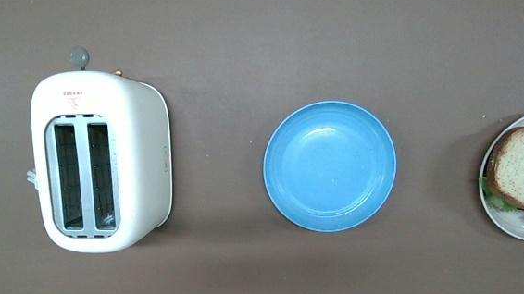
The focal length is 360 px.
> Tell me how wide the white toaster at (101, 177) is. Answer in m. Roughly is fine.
0.18 metres
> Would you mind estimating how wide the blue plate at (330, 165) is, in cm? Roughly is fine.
20 centimetres
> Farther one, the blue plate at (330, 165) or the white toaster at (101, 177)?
the blue plate
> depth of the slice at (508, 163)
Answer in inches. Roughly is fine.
20 inches
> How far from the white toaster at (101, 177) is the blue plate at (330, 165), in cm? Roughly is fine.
33 centimetres
